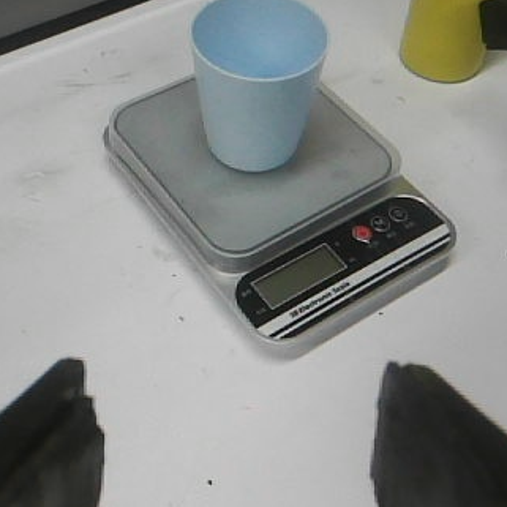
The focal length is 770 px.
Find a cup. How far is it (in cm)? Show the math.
Pixel: (258, 43)
Opposite edges: (196, 82), (316, 82)
Apparent size = 316 - 196 = 120 px
Real size: about 6.5 cm
Depth = focal length * real size / apparent size = 770 * 6.5 / 120 = 41.7 cm
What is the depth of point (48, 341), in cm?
43.2
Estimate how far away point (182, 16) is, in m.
0.625
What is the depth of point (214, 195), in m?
0.456
